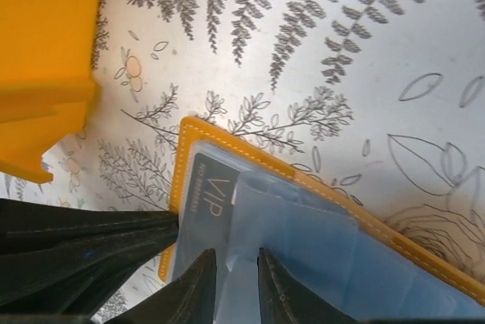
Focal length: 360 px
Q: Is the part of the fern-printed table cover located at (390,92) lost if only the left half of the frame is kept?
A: yes
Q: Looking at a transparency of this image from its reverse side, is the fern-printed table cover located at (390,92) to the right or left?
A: left
